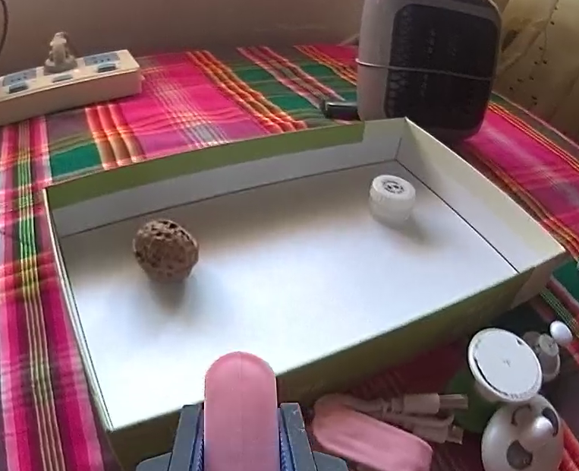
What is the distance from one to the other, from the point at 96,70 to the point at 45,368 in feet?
0.99

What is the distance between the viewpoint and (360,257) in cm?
24.8

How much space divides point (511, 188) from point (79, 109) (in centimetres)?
36.3

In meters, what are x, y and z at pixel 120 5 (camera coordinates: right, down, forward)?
(-0.196, -0.289, 0.500)

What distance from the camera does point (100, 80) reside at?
37.4cm

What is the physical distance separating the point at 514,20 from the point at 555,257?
1.880 feet

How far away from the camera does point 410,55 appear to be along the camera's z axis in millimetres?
323

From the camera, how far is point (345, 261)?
0.801 ft

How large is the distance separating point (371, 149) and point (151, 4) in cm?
37.7

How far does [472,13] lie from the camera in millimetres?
310

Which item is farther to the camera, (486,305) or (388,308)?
(388,308)

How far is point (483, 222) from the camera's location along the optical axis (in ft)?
0.90

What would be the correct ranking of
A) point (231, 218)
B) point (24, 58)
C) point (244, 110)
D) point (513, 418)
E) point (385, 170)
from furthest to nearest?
point (24, 58) → point (244, 110) → point (385, 170) → point (231, 218) → point (513, 418)

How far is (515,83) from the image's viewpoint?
74.6cm

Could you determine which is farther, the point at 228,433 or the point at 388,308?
the point at 388,308

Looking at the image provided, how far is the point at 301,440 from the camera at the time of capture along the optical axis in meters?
0.10

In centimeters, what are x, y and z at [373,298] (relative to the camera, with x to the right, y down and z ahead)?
(4.2, 3.0, 22.6)

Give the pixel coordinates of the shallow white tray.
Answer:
(467,163)
